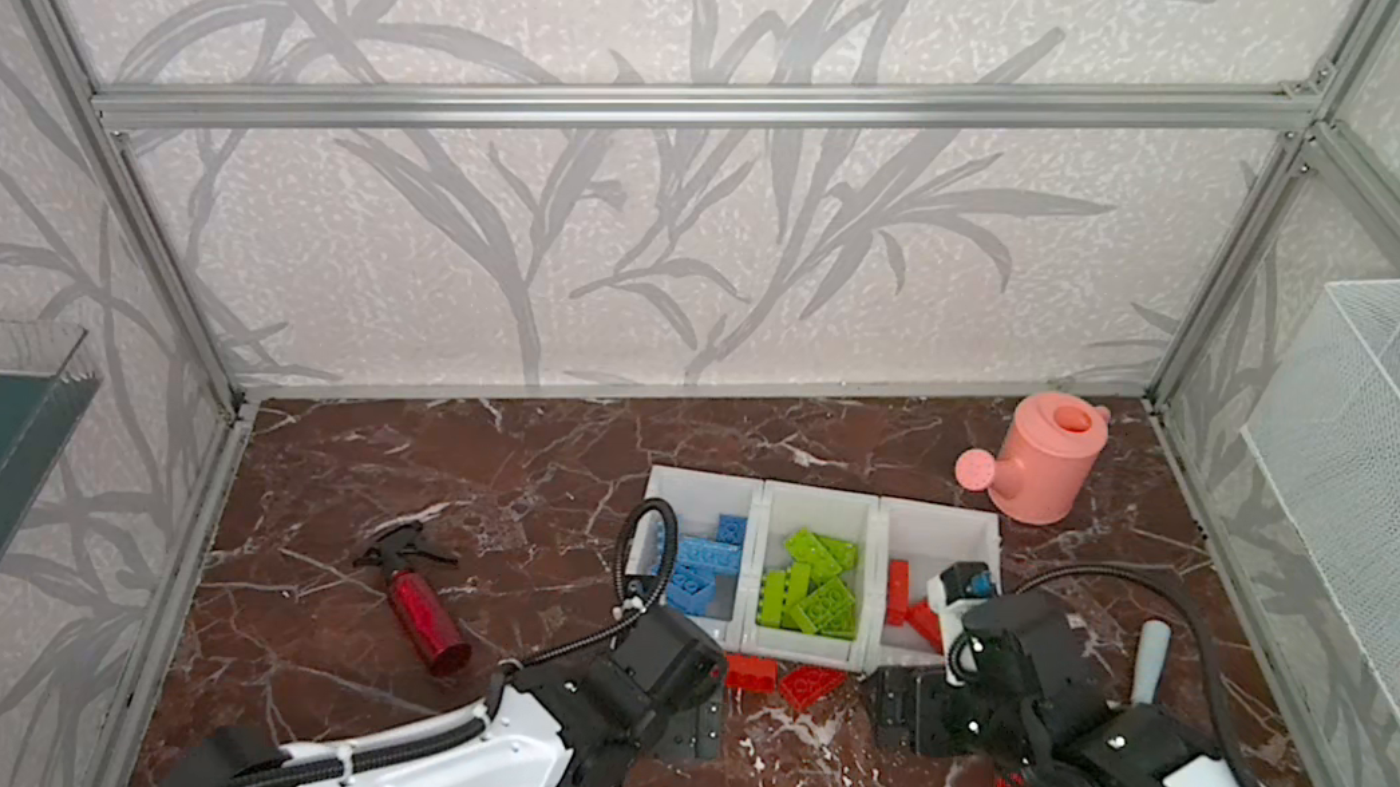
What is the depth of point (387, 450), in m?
1.184
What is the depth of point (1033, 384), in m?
1.277
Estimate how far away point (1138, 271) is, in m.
1.145
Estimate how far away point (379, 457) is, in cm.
117.8
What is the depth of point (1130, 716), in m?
0.617
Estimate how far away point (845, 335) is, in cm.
121.5
